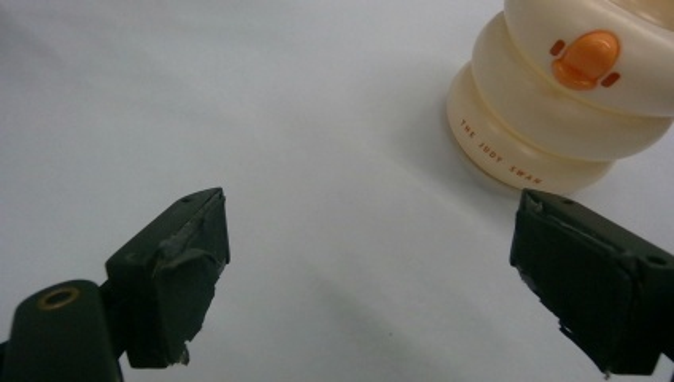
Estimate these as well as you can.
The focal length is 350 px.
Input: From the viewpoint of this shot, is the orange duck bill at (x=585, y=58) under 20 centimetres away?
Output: Yes
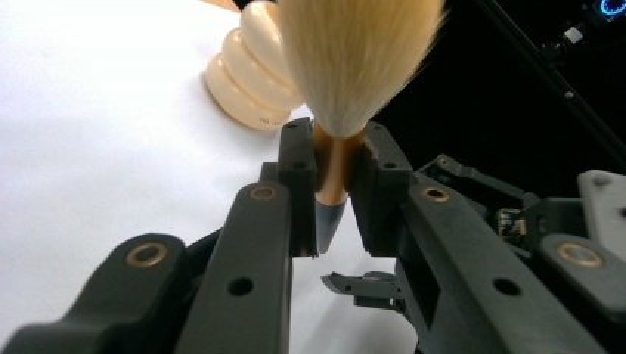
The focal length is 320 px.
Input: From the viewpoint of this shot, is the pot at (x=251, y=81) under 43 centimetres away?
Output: Yes
